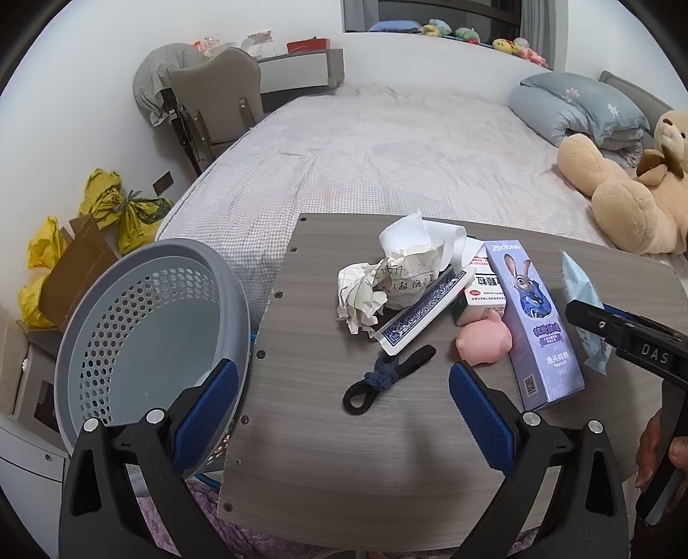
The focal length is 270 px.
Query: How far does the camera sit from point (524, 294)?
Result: Approximately 17.6 centimetres
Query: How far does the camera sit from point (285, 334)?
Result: Approximately 20.6 centimetres
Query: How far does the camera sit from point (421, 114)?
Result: Approximately 84.7 centimetres
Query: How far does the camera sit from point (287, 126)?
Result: Approximately 78.1 centimetres
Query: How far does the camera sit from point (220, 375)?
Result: Approximately 9.2 centimetres
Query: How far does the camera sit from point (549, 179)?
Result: Approximately 55.1 centimetres
